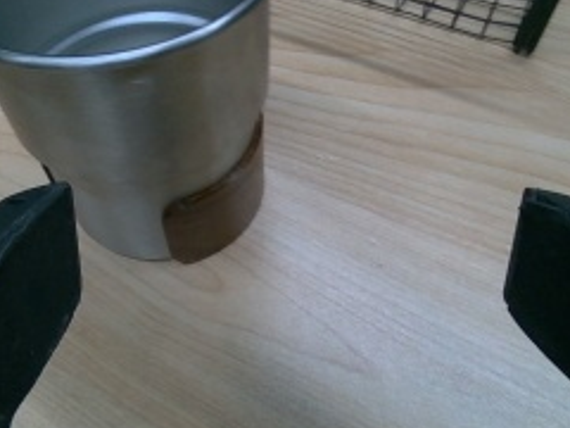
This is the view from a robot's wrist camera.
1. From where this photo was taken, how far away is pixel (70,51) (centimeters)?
14.9 centimeters.
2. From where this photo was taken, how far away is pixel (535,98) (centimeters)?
20.8 centimeters.
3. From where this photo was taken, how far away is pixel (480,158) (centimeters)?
19.0 centimeters.
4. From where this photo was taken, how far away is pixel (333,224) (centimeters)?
17.3 centimeters.
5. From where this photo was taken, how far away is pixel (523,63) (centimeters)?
22.0 centimeters.
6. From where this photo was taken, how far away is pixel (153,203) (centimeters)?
13.5 centimeters.
